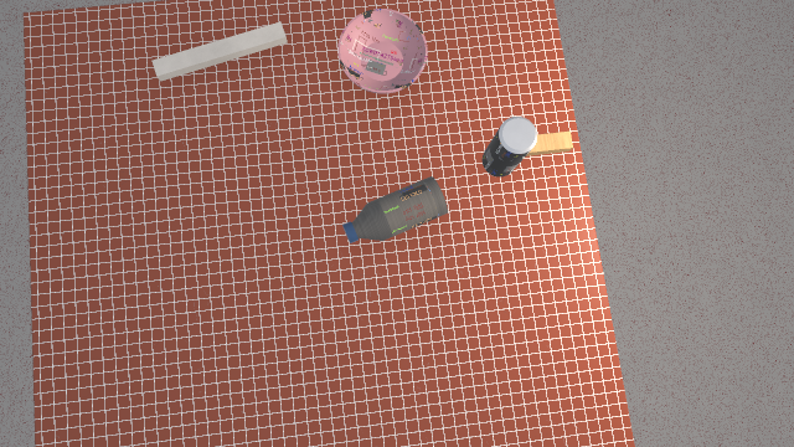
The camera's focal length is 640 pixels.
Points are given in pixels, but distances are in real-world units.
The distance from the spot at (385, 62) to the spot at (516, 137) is 27.0 centimeters.
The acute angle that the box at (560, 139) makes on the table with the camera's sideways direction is 7 deg.
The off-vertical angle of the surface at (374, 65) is 90 deg.
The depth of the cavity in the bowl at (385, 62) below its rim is 3.9 centimeters.
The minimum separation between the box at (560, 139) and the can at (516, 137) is 0.7 centimeters.
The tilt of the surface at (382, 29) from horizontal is 41 deg.
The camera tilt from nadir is 11 deg.
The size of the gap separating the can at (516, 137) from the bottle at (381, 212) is 8.8 centimeters.
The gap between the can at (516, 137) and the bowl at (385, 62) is 14.7 centimeters.
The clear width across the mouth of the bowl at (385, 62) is 13.0 centimeters.
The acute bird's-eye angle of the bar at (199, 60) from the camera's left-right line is 20 deg.
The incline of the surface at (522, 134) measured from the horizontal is 0 deg.
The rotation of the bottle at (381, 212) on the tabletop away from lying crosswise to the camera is 24 deg.
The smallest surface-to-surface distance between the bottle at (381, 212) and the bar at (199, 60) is 29.5 centimeters.
